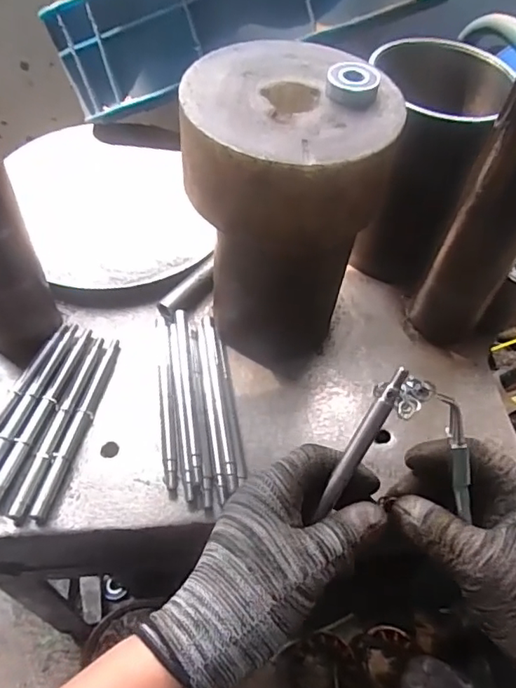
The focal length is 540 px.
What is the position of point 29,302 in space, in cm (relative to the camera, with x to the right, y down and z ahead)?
(-18.7, -3.4, 43.7)

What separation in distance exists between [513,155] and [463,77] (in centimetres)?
17.6

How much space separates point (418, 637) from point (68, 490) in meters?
0.551

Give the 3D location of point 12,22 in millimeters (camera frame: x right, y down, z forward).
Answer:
(-368, -482, 802)

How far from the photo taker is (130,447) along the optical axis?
0.432 meters

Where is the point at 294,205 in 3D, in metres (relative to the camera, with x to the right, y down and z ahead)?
(0.023, -0.085, 0.330)

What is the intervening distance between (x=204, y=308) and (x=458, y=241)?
234 mm

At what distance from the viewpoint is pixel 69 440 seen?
0.420m

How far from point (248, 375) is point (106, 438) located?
5.16 inches

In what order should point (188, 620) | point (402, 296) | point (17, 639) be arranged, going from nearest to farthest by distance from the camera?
point (188, 620), point (402, 296), point (17, 639)

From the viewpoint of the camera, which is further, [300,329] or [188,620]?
[300,329]

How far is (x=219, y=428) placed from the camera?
0.428 m

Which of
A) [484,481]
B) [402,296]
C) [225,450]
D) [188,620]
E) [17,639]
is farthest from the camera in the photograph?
[17,639]

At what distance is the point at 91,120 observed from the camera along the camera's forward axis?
0.619 metres

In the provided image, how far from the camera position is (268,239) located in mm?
350

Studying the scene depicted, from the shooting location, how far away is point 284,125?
329 millimetres

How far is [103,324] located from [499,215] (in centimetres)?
34.6

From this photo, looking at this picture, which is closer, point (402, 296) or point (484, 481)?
point (484, 481)

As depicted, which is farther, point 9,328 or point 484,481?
point 9,328

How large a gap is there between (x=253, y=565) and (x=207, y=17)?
0.534m

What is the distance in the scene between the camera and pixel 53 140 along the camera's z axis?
2.012 ft

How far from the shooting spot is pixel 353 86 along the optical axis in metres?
0.347

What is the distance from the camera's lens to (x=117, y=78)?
23.15 inches
